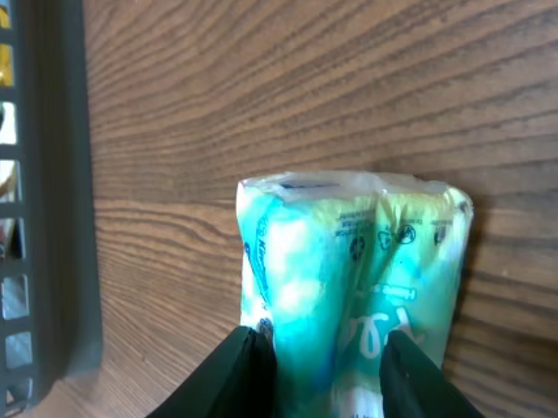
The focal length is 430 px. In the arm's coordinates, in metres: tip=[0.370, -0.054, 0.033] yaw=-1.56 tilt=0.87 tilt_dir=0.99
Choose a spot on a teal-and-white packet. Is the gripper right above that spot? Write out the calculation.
Teal-and-white packet: pixel (350, 259)
Going straight down, the gripper lands at: (315, 350)
Offset right in the picture ≈ 0.014 m
Offset up in the picture ≈ 0.023 m
Picture right, in the arm's axes = (cos(yaw), sin(yaw)) = (cos(-1.56), sin(-1.56)) = (0.011, -1.000)
Picture up, in the arm's axes = (-sin(yaw), cos(yaw)) = (1.000, 0.011)
Move = offset right × picture right + offset up × picture up = 0.014 × (0.011, -1.000) + 0.023 × (1.000, 0.011) = (0.023, -0.014) m
New position = tip + move = (0.370, -0.054) + (0.023, -0.014) = (0.393, -0.068) m
Distance to move = √(0.023² + (-0.014)²) = 0.027 m
Lined up (within 0.02 m)? 0.027 ≥ 0.02, so no
